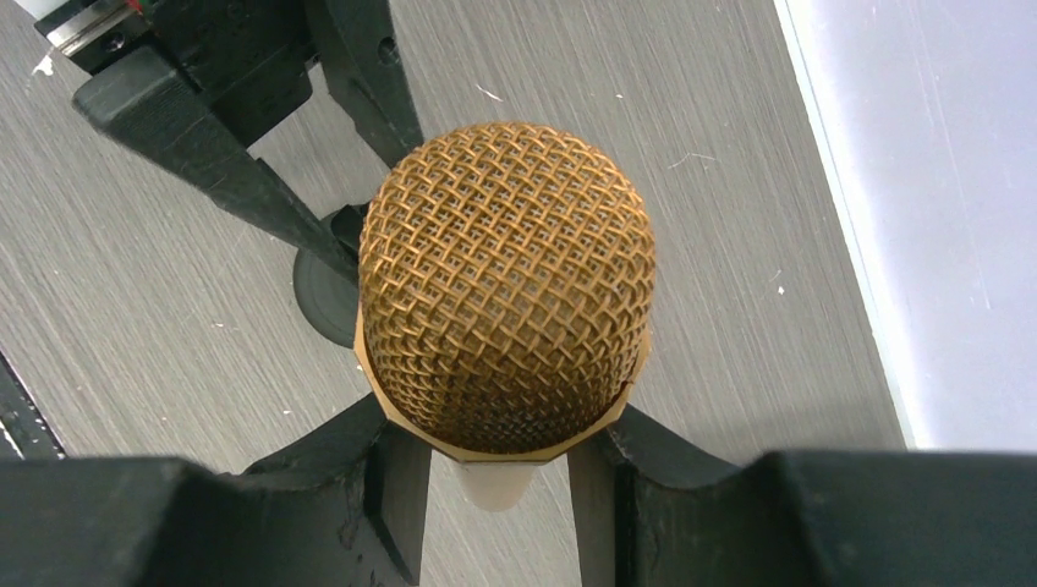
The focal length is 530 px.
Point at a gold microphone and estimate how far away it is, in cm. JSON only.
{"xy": [509, 239], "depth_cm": 7.6}
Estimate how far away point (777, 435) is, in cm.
55.0
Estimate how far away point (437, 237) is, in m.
0.076
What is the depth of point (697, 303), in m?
0.509
